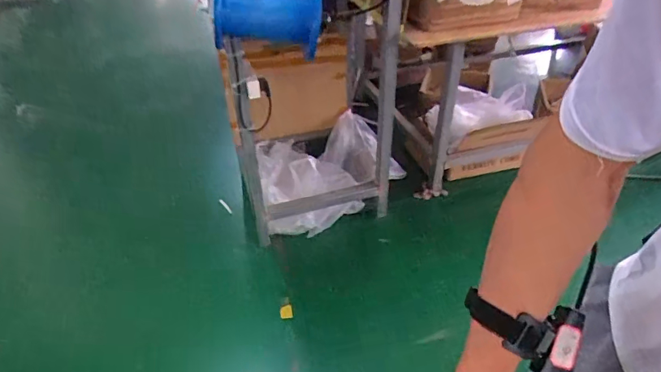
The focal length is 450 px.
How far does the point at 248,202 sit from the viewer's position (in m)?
1.60

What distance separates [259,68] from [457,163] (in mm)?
940

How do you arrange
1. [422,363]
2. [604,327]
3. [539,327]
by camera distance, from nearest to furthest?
1. [539,327]
2. [604,327]
3. [422,363]

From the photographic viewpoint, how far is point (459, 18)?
4.486 ft

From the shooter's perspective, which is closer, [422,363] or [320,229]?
[422,363]

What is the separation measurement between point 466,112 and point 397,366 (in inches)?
48.95

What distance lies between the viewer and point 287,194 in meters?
1.72

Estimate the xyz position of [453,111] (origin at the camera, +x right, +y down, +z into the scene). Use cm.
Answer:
(54.2, -33.0, 197.9)

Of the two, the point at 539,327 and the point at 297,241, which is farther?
the point at 297,241

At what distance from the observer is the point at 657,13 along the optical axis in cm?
26.1

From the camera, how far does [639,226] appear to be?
591mm

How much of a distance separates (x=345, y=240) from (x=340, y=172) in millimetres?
273

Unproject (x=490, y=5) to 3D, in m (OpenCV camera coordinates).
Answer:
(0.496, -0.560, 1.391)

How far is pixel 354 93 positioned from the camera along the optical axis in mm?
2693

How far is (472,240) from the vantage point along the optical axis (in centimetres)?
171.4

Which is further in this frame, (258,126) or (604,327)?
(258,126)

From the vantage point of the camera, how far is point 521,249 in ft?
1.46

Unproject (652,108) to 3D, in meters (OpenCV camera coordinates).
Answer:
(0.209, -0.050, 0.294)

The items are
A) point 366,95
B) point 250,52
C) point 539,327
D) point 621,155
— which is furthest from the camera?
point 366,95

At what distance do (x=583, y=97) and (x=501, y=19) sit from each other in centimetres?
125.7

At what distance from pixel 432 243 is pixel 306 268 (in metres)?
0.51

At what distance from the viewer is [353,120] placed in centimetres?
200.6

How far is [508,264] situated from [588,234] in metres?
0.08
